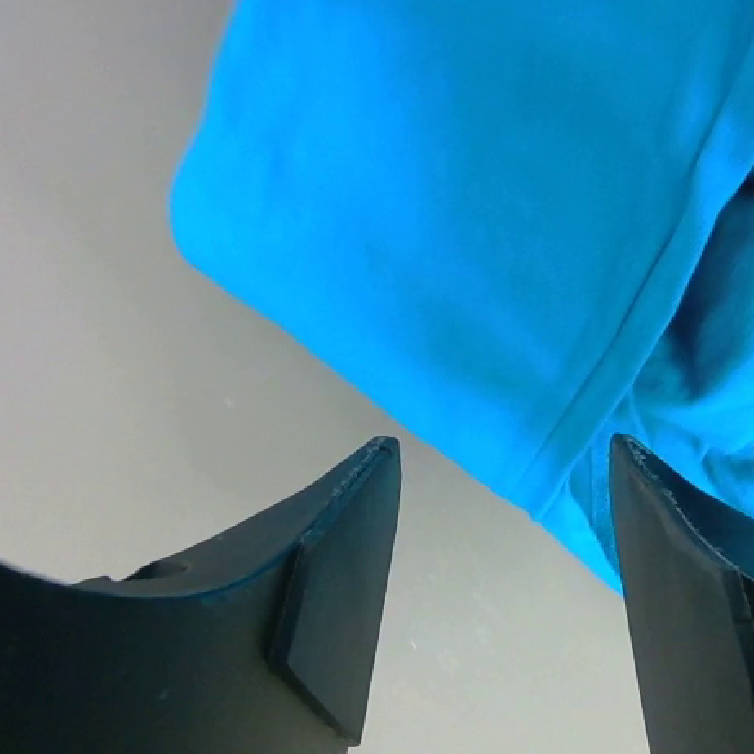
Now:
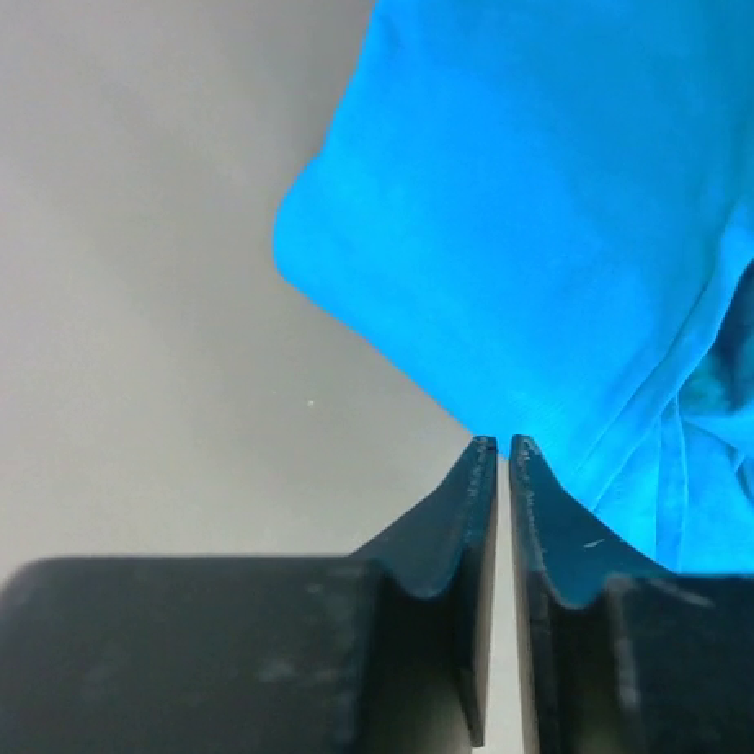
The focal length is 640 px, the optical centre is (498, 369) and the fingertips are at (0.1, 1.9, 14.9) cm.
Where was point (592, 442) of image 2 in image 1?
[538, 439]
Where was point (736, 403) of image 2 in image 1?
[697, 391]
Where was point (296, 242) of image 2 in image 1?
[191, 219]
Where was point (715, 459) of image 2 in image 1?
[680, 449]
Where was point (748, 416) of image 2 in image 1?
[711, 406]
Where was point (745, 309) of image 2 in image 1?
[702, 282]
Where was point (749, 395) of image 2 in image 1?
[712, 381]
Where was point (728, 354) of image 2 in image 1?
[686, 336]
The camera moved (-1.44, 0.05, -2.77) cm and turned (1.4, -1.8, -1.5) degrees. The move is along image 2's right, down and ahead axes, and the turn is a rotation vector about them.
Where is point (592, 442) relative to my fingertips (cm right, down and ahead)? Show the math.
Same point in image 1: (538, 439)
Lens distortion: small
Corrected for the turn = (538, 439) rotated by (-1.4, 1.8, 1.5) degrees = (556, 456)
Parallax in x = 556 − 592 = -36 px
Pixels from centre = 556 − 498 = 58 px
Depth = (focal length × move right − pixels from centre × move ahead) / parallax = (640 × (-1.44) − 58 × (-2.77)) / (-36) = (-921.6 − (-160.66)) / (-36) = -760.94 / (-36) = 21.1 cm
Right of the camera = (x − centre x) × depth / focal length = (592 − 498) × 21.1 / 640 = 3.1 cm
Down from the camera = (y − centre y) × depth / focal length = (442 − 369) × 21.1 / 640 = 2.4 cm
From the fingertips = (right, down, depth) − fingertips = (3.1, 2.4, 21.1) − (0.1, 1.9, 14.9) = (3.0, 0.5, 6.2) cm
Would the fingertips close on that exact spot? no
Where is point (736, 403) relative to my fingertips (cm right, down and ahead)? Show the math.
Same point in image 1: (697, 391)
Lens distortion: small
Corrected for the turn = (697, 391) rotated by (-1.4, 1.8, 1.5) degrees = (719, 413)
Parallax in x = 719 − 736 = -17 px
Pixels from centre = 719 − 498 = 221 px
Depth = (focal length × move right − pixels from centre × move ahead) / parallax = (640 × (-1.44) − 221 × (-2.77)) / (-17) = (-921.6 − (-612.17)) / (-17) = -309.43 / (-17) = 18.2 cm
Right of the camera = (x − centre x) × depth / focal length = (736 − 498) × 18.2 / 640 = 6.8 cm
Down from the camera = (y − centre y) × depth / focal length = (403 − 369) × 18.2 / 640 = 1.0 cm
From the fingertips = (right, down, depth) − fingertips = (6.8, 1.0, 18.2) − (0.1, 1.9, 14.9) = (6.7, -0.9, 3.3) cm
Would the fingertips close on that exact spot? no
